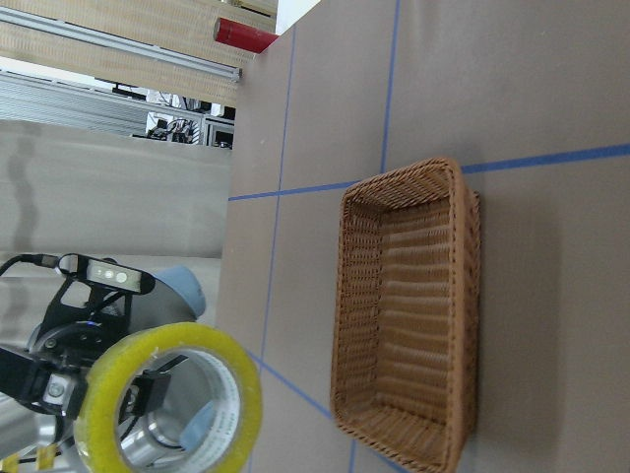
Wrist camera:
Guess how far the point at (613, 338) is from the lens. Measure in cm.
39.9 cm
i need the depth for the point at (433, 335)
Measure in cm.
58.1 cm
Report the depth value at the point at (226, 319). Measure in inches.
52.8 in
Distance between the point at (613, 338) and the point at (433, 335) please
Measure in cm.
21.7 cm
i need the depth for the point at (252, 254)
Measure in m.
1.196 m
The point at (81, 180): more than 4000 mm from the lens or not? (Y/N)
N
